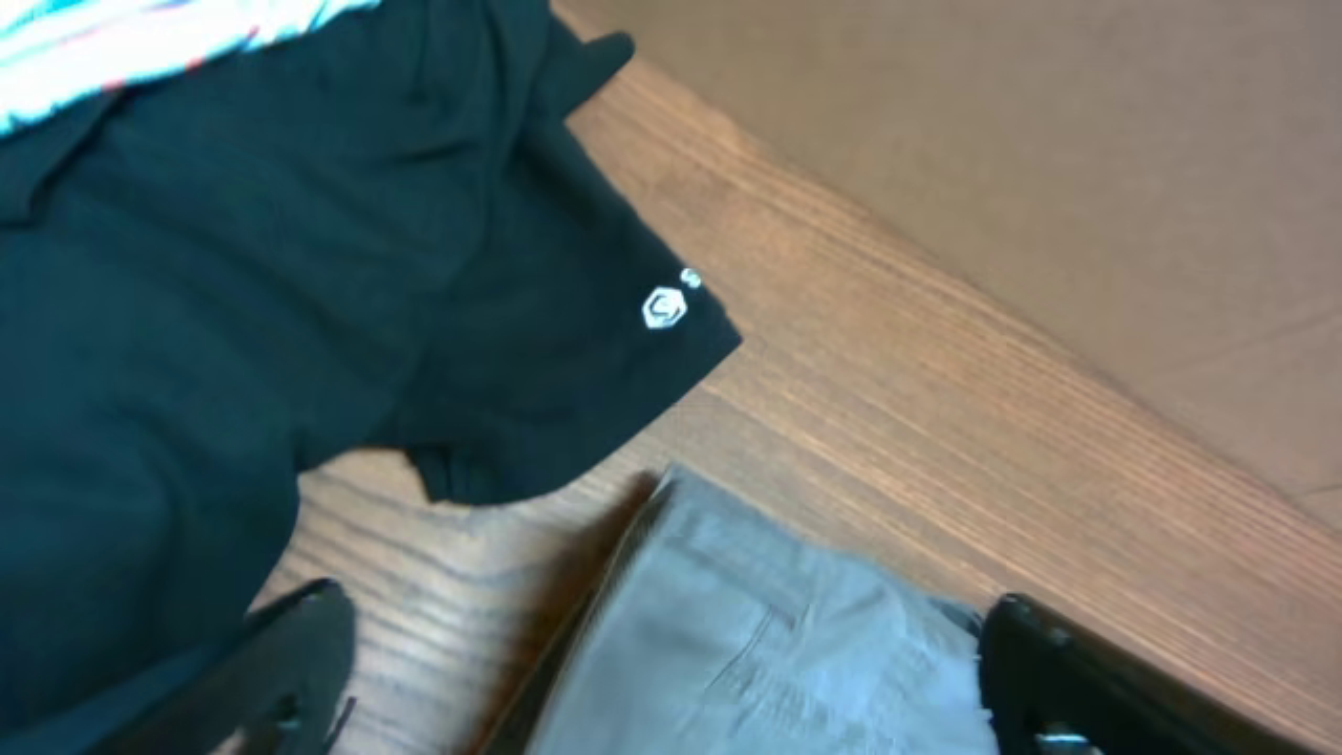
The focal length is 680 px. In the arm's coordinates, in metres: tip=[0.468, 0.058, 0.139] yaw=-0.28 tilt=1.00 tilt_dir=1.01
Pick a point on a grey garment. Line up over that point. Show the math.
Grey garment: pixel (747, 642)
Going straight down, the gripper lands at: (479, 683)
Gap right in the image ≈ 0.064 m
Gap up in the image ≈ 0.010 m
Image right, in the arm's axes = (cos(yaw), sin(yaw)) = (cos(-0.28), sin(-0.28)) = (0.961, -0.276)
Image up, in the arm's axes = (-sin(yaw), cos(yaw)) = (0.276, 0.961)
Move = gap right × image right + gap up × image up = 0.064 × (0.961, -0.276) + 0.010 × (0.276, 0.961) = (0.064, -0.008) m
Target = tip + move = (0.468, 0.058) + (0.064, -0.008) = (0.532, 0.050) m
Distance to move = √(0.064² + (-0.008)²) = 0.064 m
Lined up before the move (within 0.02 m)? 0.064 ≥ 0.02, so no
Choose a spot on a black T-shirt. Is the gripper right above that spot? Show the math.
Black T-shirt: pixel (332, 263)
Going straight down, the gripper lands at: (479, 683)
Gap right in the image ≈ -0.071 m
Gap up in the image ≈ 0.122 m
Image right, in the arm's axes = (cos(yaw), sin(yaw)) = (cos(-0.28), sin(-0.28)) = (0.961, -0.276)
Image up, in the arm's axes = (-sin(yaw), cos(yaw)) = (0.276, 0.961)
Move = gap right × image right + gap up × image up = -0.071 × (0.961, -0.276) + 0.122 × (0.276, 0.961) = (-0.035, 0.137) m
Target = tip + move = (0.468, 0.058) + (-0.035, 0.137) = (0.433, 0.195) m
Distance to move = √((-0.035)² + 0.137²) = 0.141 m
Lined up (within 0.02 m)? 0.141 ≥ 0.02, so no
